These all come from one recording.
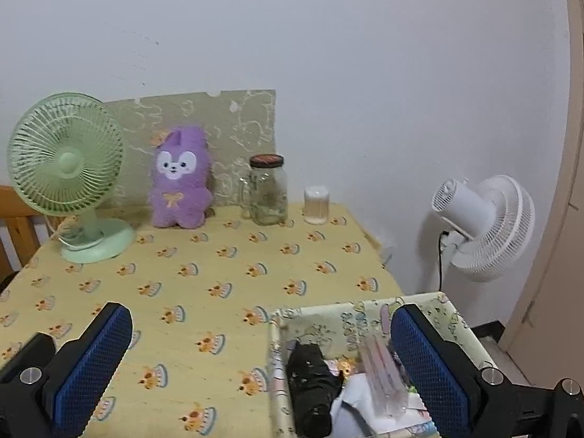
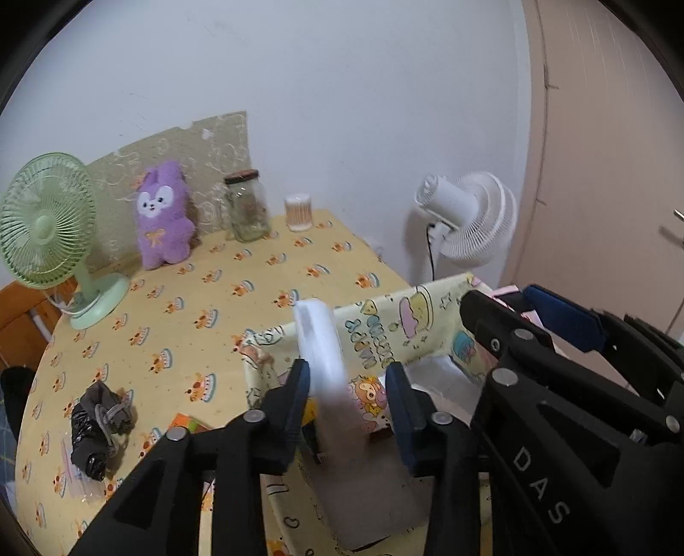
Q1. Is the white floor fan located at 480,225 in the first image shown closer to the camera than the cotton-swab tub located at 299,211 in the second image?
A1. no

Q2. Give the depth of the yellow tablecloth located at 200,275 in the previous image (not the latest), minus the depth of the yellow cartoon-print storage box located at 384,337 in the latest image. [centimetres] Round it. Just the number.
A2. 34

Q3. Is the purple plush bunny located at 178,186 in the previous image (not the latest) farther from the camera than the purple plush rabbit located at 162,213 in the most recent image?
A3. yes

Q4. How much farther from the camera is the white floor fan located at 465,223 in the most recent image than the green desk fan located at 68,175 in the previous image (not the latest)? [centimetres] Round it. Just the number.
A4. 17

